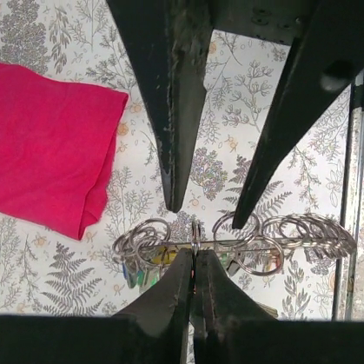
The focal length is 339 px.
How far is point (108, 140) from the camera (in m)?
0.49
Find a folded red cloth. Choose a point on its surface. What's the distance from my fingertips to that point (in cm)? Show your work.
Where the fingertips would meet: at (192, 255), depth ≈ 14.9 cm
Folded red cloth: at (16, 139), depth ≈ 50.6 cm
Forward = object depth - fingertip depth = 50.6 - 14.9 = 35.7 cm
Right of the fingertips ≈ -27.5 cm
Down from the fingertips ≈ -13.0 cm
Total distance = sqrt(forward^2 + right^2 + down^2) = sqrt(35.7^2 + (-27.5)^2 + (-13.0)^2) = 46.9 cm
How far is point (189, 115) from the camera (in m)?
0.12
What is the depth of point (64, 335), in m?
0.03
